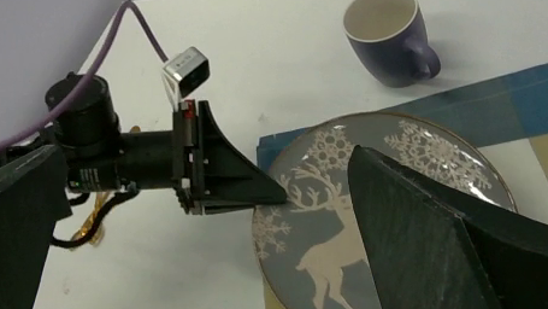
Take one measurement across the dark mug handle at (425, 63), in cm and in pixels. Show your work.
Physical size ≈ 4.4 cm
Opposite edges: (417, 38), (430, 78)
Size in pixels = √((430 - 417)² + (78 - 38)²) = 42 px
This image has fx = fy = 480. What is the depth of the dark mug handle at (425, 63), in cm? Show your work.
Depth = focal length · physical size / size in pixels = 480 · 4.4 / 42 = 50.3 cm
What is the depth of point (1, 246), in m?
0.105
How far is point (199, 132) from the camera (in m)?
0.445
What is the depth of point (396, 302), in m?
0.110
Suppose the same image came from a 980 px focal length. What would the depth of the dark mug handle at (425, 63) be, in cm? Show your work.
Depth = focal length · physical size / size in pixels = 980 · 4.4 / 42 = 102.7 cm
